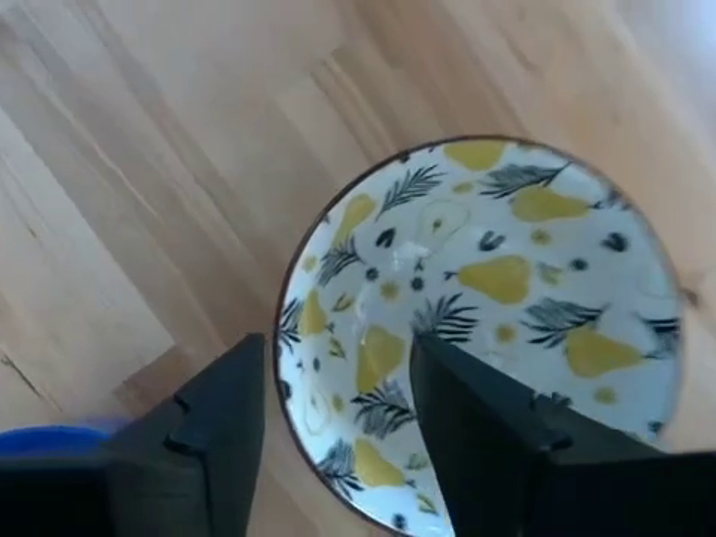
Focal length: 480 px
The distance from the fingertips to the white pear-patterned mini bowl near x=491, y=321 is 0.087 m.
